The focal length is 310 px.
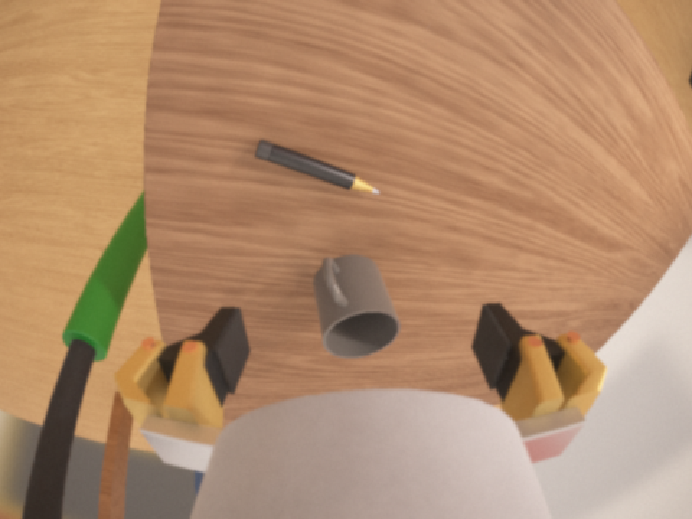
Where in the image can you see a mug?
(358, 299)

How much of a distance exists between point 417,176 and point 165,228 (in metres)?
0.288

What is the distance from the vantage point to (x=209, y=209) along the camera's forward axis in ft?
1.008

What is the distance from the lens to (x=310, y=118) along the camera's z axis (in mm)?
270

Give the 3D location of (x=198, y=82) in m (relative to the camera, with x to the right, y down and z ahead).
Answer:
(-0.130, -0.156, 0.224)

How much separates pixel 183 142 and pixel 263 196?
0.329 feet

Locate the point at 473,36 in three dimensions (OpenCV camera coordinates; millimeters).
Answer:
(127, -219, 235)

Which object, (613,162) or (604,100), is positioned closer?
(604,100)

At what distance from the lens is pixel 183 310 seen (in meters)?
0.392

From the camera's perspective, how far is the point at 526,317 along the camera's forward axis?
599mm

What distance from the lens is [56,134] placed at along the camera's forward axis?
0.824m

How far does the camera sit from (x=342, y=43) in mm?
228

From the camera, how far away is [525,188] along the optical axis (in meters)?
0.369

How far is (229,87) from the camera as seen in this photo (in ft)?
0.767

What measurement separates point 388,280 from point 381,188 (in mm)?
145

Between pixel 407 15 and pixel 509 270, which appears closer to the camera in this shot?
pixel 407 15

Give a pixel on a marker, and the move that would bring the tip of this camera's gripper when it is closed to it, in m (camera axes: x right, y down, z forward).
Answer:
(310, 166), offset (-0.039, -0.112, 0.178)

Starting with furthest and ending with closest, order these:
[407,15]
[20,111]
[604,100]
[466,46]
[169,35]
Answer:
[20,111] > [604,100] > [466,46] > [407,15] > [169,35]

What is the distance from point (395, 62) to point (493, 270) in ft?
1.153
